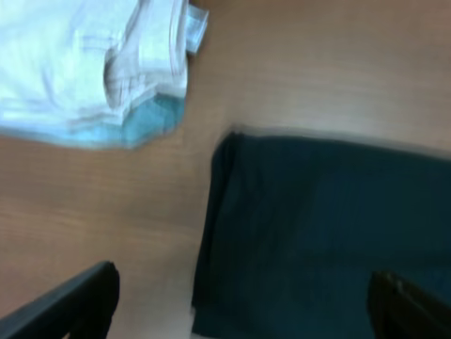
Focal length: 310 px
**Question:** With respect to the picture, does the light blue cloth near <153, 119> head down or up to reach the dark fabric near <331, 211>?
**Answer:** down

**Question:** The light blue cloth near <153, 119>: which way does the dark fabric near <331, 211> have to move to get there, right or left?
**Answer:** left

